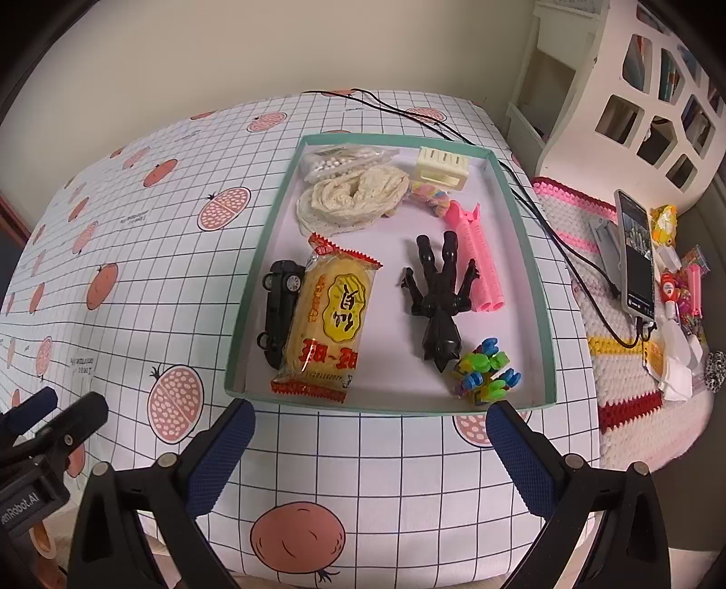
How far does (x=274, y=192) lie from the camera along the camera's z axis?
280mm

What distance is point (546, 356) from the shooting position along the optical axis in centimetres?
18.3

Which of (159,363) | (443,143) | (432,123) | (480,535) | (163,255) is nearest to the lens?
(480,535)

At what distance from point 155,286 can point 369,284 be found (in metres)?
0.233

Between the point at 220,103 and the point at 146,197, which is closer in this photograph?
the point at 146,197

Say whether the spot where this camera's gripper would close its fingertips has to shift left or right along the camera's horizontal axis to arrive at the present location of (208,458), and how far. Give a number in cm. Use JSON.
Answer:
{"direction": "left", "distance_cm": 5.0}

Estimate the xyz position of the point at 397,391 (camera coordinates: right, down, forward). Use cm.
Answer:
(2.1, 5.2, 19.6)

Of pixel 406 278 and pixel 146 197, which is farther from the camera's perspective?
pixel 146 197

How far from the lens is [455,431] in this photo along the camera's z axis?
18.6cm

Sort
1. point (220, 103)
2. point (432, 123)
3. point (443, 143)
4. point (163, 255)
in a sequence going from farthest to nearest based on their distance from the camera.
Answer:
point (220, 103), point (432, 123), point (443, 143), point (163, 255)

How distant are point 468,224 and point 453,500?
22.6 cm

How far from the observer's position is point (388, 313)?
21.9 cm

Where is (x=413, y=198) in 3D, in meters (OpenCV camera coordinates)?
(0.047, -0.126, 0.269)

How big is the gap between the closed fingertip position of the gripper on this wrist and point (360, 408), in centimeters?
5.4

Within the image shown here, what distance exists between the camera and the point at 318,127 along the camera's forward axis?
342 mm

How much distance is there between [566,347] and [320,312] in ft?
0.718

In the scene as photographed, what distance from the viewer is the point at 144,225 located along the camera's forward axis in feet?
0.894

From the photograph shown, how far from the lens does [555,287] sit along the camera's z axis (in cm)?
23.5

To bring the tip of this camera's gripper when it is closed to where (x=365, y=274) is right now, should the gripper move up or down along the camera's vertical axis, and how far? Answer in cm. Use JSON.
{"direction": "up", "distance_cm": 6.6}

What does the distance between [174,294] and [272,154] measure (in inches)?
8.86

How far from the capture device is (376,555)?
0.148 metres

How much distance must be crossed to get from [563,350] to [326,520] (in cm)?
24.4

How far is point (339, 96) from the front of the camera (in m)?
0.393

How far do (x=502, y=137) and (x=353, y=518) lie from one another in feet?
1.744

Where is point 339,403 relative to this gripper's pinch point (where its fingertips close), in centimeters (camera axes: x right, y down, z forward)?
(-2.1, 2.3, 6.4)

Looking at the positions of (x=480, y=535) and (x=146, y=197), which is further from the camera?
(x=146, y=197)

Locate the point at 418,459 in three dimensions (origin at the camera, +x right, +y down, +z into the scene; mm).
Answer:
(35, 100, 178)
